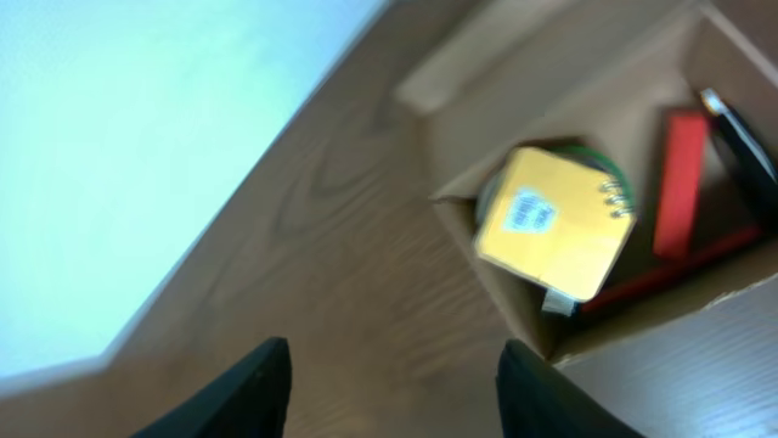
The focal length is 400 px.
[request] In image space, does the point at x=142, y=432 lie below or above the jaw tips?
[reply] below
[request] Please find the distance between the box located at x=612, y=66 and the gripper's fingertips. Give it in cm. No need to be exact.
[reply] approximately 23 centimetres
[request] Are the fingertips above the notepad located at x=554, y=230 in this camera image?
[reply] no
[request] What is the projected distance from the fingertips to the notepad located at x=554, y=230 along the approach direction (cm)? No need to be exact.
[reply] approximately 15 centimetres
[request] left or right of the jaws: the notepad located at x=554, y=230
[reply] right
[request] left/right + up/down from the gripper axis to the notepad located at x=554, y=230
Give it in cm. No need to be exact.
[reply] right: 11 centimetres / down: 5 centimetres
